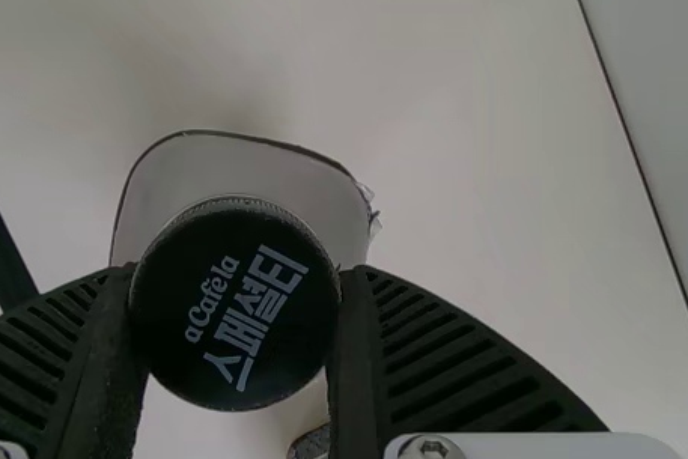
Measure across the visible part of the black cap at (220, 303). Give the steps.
Real size: about 3.8 cm
Edges: (130, 303), (337, 303)
Size in pixels = 337 - 130 = 207 px
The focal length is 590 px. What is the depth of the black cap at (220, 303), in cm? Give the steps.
Distance = focal length * real size / size in pixels = 590 * 3.8 / 207 = 10.8 cm
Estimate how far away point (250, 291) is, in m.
0.11
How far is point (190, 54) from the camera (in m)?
0.28
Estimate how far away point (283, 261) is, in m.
0.10
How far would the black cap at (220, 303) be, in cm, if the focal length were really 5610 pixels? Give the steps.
Distance = focal length * real size / size in pixels = 5610 * 3.8 / 207 = 103.0 cm
